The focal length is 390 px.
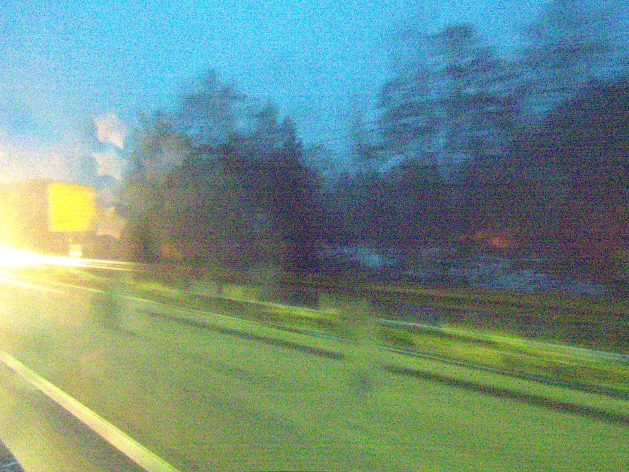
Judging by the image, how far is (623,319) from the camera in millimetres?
4411

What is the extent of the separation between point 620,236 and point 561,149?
19.1 feet

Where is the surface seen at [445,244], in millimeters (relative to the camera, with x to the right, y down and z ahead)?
(11269, 709, 34733)

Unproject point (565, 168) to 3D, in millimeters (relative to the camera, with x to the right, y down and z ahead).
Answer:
(15279, -4015, 24911)

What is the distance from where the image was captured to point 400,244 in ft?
131

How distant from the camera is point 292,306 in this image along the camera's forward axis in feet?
137

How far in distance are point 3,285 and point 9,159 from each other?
555cm

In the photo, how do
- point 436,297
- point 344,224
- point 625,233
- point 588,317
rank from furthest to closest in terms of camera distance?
1. point 344,224
2. point 625,233
3. point 436,297
4. point 588,317

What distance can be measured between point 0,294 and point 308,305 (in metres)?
37.9

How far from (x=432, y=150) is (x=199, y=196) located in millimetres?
23622

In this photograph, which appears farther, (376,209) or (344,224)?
(344,224)

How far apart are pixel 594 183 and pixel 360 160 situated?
58.9 feet

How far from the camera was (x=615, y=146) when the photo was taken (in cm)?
2037

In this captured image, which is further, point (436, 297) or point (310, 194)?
point (310, 194)

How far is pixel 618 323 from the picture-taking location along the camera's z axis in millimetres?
4420

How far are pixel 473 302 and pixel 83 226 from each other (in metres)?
17.5

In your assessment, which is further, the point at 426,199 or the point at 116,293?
the point at 426,199

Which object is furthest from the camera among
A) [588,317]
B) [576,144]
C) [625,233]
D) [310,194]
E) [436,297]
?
[310,194]

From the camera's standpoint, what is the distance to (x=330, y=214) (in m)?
66.5

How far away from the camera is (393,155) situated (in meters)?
34.8

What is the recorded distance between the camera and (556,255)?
2599 cm

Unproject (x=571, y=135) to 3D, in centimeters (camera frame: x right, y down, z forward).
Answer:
(1526, -578, 2431)

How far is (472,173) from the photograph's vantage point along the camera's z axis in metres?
36.8
